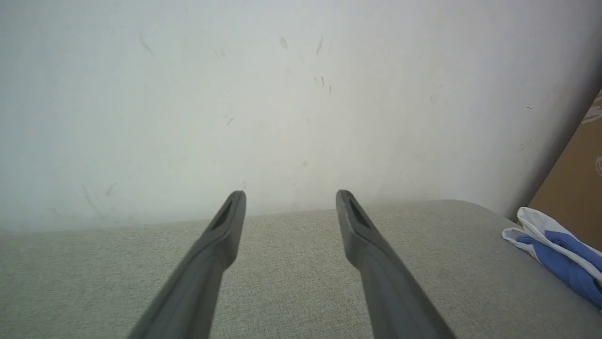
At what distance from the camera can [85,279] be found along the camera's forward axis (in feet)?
0.726

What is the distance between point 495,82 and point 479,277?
53.7 centimetres

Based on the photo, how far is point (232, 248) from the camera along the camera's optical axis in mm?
79

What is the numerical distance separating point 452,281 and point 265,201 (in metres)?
0.336

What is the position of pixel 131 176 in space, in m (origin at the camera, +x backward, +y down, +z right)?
(-0.372, 0.022, -0.272)

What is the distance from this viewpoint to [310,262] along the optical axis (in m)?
0.253

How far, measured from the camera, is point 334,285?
0.747 feet

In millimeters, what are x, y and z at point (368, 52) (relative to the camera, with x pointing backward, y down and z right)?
(-421, -201, 127)

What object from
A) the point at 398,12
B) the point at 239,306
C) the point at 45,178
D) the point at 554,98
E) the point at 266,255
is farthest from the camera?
the point at 554,98

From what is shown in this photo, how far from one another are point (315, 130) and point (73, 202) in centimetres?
42.2

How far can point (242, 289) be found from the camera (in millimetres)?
218

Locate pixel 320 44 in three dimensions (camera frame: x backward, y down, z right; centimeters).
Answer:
(-38.5, -19.8, 3.6)

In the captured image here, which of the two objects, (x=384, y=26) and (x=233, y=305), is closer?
(x=233, y=305)

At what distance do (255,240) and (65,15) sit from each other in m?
0.361

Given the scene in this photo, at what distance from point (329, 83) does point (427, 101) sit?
0.826 ft

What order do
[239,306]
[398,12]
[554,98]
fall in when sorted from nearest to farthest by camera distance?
[239,306], [398,12], [554,98]

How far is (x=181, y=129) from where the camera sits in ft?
1.209

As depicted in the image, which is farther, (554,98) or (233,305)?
(554,98)

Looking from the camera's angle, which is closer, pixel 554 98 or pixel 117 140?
pixel 117 140

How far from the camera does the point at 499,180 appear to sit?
0.754m

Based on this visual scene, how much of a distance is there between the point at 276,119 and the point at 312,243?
227 millimetres

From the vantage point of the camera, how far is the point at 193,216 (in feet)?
1.438

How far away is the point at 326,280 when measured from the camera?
0.232 m
